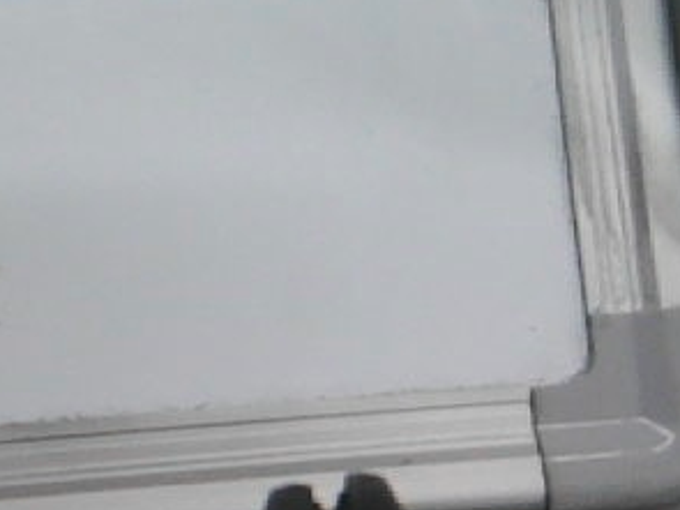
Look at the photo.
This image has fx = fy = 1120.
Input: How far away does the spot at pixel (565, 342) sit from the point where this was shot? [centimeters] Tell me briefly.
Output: About 18.9 cm from the camera.
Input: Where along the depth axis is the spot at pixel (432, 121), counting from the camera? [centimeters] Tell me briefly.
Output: It's 19.6 cm away.
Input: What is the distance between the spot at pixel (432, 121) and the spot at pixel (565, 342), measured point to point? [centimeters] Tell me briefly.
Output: About 4.4 cm.
